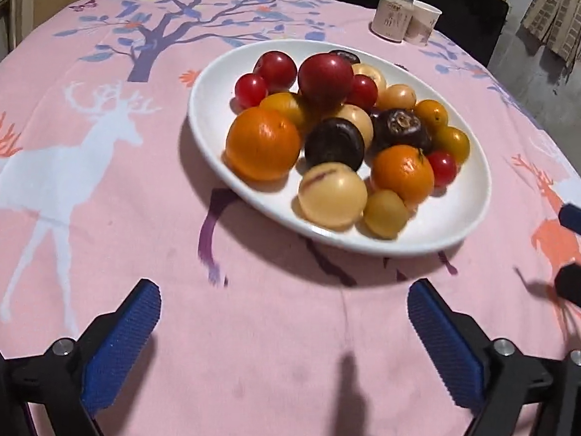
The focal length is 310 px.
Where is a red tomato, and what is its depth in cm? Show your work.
Pixel: (250, 88)
Edge pixels: (235, 94), (267, 86)
Apparent size = √((267 - 235)² + (94 - 86)²) = 33 px
Real size ≈ 2.6 cm
Distance from the camera = focal length × real size / apparent size = 310 × 2.6 / 33 = 24.4 cm
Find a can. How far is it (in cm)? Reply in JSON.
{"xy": [394, 10], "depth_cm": 44.4}
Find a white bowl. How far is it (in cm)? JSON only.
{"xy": [447, 219], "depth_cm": 20.7}
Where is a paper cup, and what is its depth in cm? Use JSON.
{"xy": [425, 15], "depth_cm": 45.8}
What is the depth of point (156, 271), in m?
0.16
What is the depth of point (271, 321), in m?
0.15
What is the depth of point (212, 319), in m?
0.15
